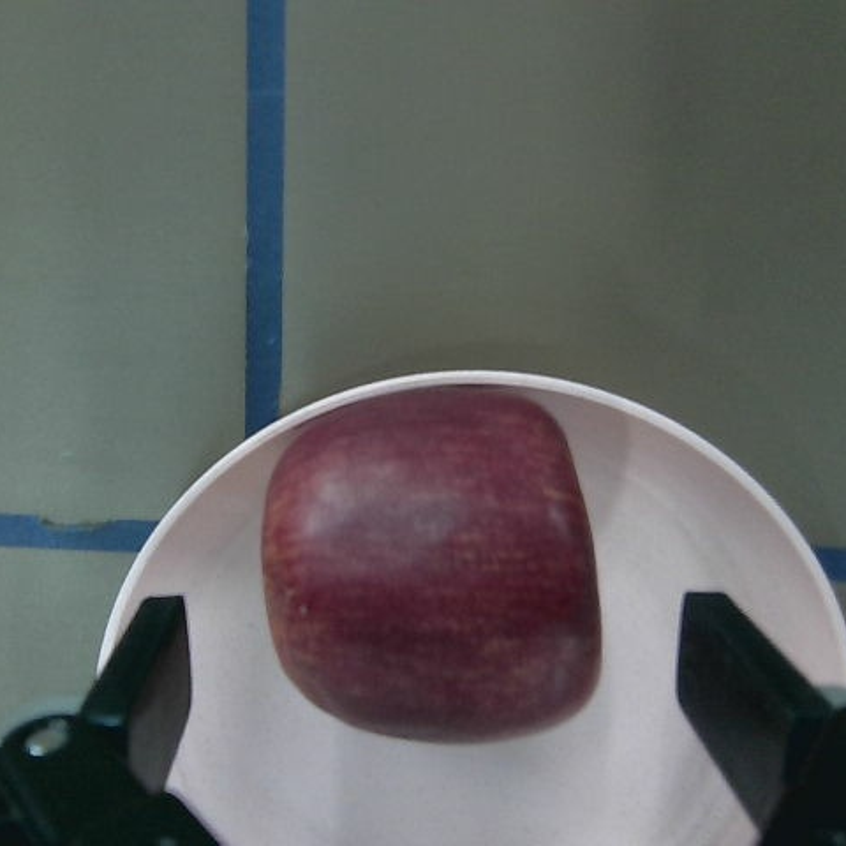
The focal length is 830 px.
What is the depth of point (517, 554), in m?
0.15
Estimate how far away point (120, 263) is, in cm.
22.0
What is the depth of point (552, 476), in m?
0.15
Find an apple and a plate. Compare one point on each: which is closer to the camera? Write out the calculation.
Apple: at (425, 550), depth ≈ 14.9 cm
Plate: at (274, 774), depth ≈ 23.9 cm
Depths: 14.9 < 23.9
Closer: apple
